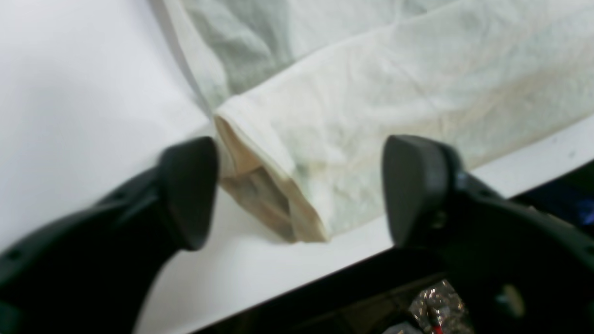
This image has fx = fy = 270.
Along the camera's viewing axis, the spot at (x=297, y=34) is 162 mm out.
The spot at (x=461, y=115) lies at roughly 173 mm from the camera.
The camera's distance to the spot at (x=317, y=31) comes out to 162 mm.
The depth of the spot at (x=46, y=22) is 184 mm.
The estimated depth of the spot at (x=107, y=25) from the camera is 180 mm.
